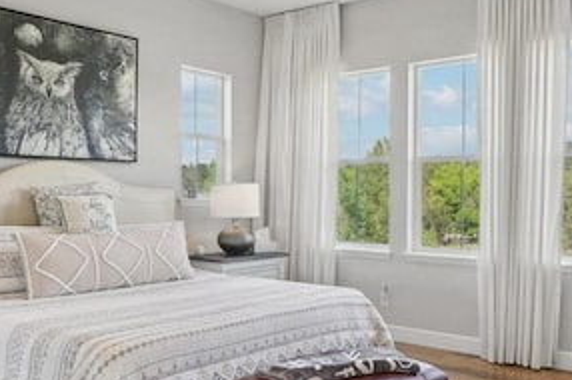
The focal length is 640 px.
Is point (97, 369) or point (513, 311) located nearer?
point (97, 369)

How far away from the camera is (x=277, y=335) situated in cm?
302

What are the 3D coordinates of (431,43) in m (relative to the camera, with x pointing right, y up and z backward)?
(1.18, 1.19, -5.05)

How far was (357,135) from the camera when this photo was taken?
564 centimetres

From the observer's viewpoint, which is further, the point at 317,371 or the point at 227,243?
the point at 227,243

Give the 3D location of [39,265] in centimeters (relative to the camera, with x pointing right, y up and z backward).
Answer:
(-129, -40, -350)

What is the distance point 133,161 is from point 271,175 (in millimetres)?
1409

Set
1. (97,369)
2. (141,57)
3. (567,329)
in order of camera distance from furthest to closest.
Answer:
1. (141,57)
2. (567,329)
3. (97,369)

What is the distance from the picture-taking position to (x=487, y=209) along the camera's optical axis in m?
4.57

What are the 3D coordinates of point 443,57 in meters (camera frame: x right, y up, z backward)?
(1.26, 1.06, -4.97)

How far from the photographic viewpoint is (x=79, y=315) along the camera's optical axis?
9.87 feet

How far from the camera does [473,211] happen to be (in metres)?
4.90

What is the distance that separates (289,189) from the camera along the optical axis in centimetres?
583

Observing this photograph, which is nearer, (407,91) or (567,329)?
(567,329)

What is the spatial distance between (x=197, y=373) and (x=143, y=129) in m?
2.81

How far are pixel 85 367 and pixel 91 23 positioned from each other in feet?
9.95

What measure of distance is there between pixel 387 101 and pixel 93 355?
11.9ft

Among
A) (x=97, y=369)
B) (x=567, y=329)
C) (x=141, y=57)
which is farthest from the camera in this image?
(x=141, y=57)

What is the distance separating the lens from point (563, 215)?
4.30 metres

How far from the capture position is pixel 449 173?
16.5 feet

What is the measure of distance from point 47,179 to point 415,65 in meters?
2.92

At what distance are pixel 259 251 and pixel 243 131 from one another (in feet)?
3.94

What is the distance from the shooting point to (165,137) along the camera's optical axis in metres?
5.26
